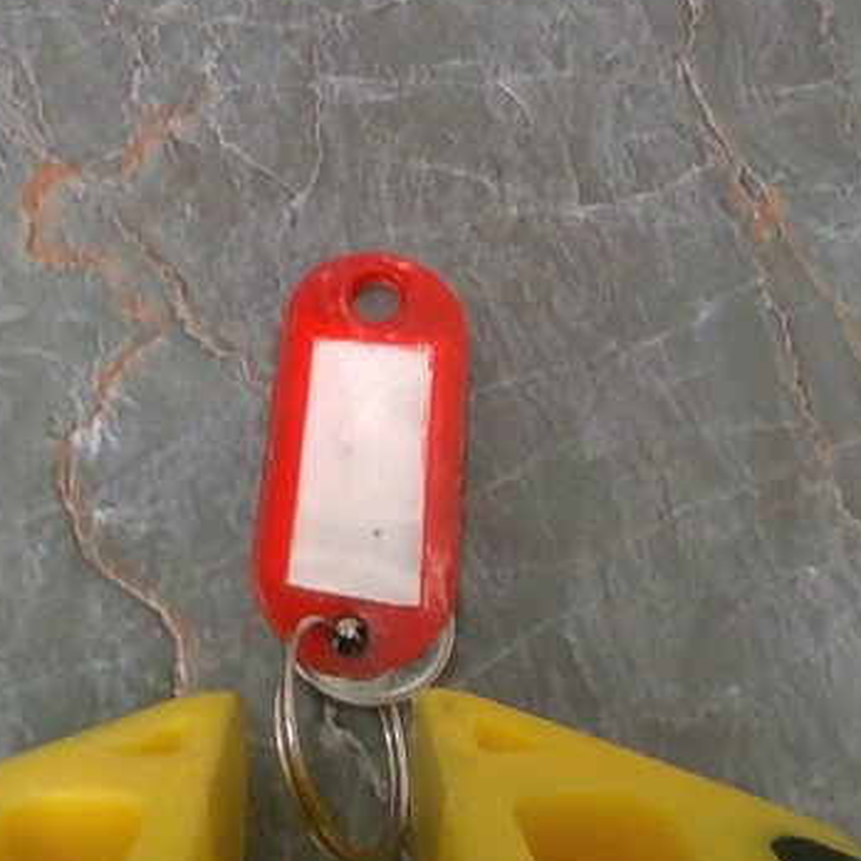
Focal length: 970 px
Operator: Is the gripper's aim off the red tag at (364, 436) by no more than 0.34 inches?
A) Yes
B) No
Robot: B) No
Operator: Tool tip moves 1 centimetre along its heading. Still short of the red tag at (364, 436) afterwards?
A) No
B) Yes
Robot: B) Yes
